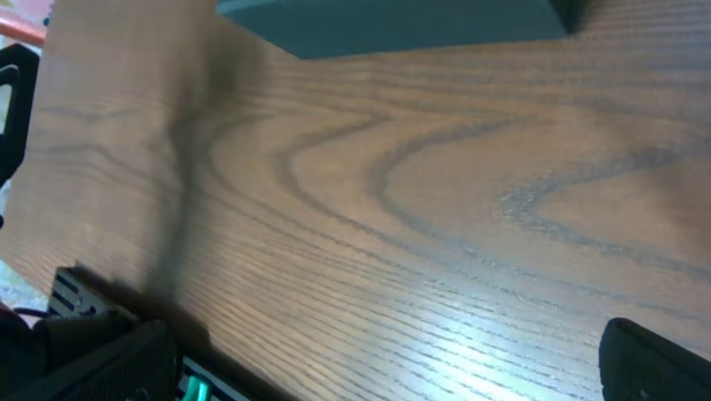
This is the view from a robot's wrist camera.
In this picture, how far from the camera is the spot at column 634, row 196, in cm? 19.2 centimeters
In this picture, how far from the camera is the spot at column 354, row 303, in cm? 28.4 centimeters
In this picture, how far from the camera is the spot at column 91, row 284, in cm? 53.2 centimeters
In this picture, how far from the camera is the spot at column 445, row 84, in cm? 26.3 centimeters
